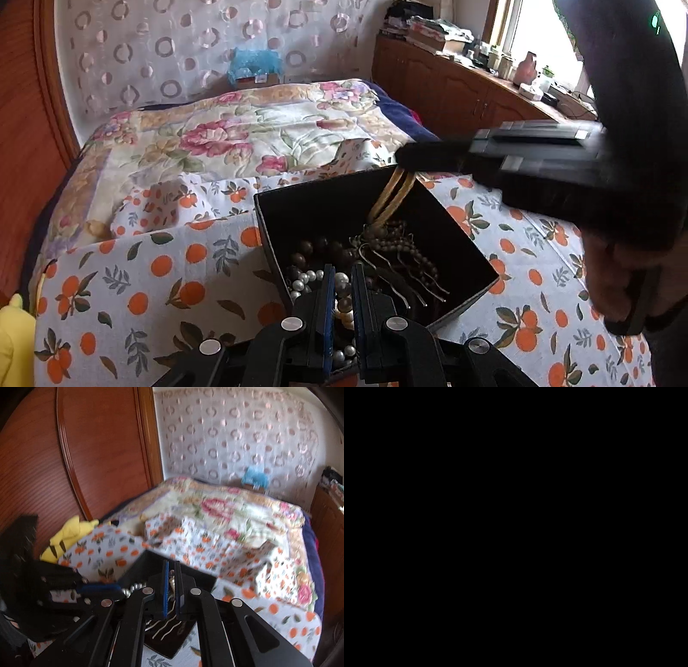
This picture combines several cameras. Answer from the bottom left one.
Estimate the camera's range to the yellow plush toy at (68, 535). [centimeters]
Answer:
51.4
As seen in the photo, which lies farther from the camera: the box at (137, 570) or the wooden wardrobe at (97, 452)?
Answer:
wooden wardrobe
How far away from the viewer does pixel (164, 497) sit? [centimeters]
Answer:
103.7
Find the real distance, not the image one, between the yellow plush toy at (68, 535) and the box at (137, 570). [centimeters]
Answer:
54.8
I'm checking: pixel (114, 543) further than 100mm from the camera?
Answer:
yes
